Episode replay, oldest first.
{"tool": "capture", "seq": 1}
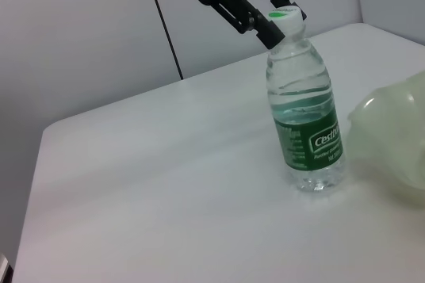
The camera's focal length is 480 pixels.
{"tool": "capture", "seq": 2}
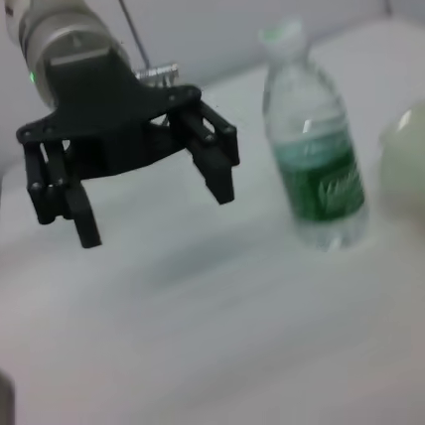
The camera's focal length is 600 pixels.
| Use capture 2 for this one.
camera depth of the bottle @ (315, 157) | 425 mm. |
